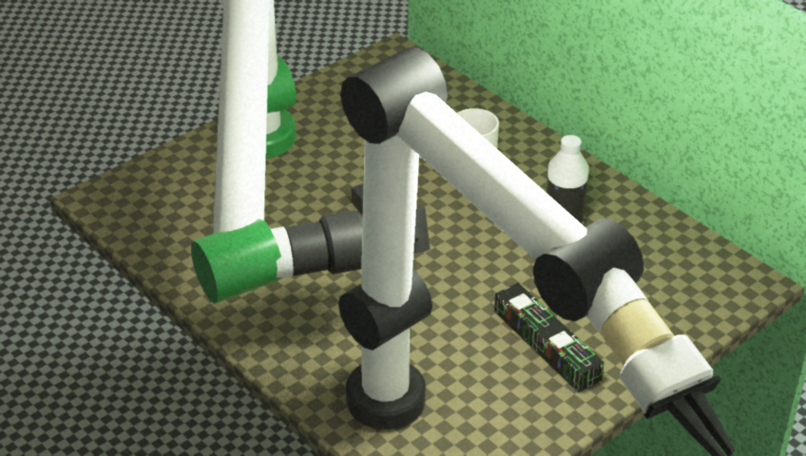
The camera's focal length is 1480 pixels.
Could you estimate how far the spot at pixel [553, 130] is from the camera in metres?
about 2.61 m
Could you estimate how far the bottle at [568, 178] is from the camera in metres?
about 2.26 m
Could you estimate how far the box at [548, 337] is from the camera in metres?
about 2.10 m
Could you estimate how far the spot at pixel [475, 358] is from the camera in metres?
about 2.13 m
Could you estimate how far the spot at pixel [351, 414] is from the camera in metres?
about 2.04 m
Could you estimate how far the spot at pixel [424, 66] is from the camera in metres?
about 1.69 m
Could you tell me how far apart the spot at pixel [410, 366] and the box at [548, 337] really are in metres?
about 0.21 m
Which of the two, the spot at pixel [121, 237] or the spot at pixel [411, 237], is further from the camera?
the spot at pixel [121, 237]
